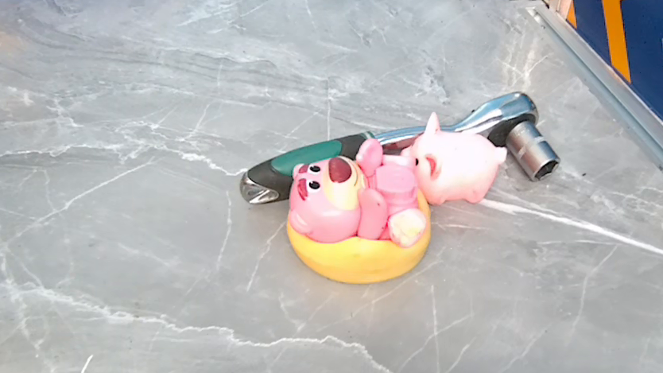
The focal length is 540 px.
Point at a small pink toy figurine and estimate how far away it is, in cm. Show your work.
Pixel: (456, 162)
Opposite edges: (409, 147), (490, 185)
Apparent size = √((490 - 409)² + (185 - 147)²) = 89 px
True size ≈ 4.1 cm
Distance = focal length · true size / apparent size = 540 · 4.1 / 89 = 24.9 cm
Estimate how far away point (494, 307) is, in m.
0.221
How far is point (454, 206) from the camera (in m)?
0.257
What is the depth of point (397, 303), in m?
0.220
